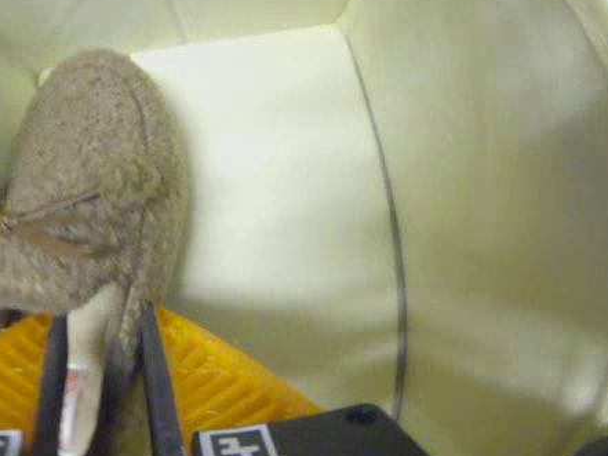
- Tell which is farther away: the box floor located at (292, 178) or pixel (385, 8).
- The box floor located at (292, 178).
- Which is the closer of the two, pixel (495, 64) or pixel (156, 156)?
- Pixel (495, 64).
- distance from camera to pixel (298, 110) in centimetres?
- 20.9 cm.
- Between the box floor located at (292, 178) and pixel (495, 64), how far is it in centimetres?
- 11.9 cm.
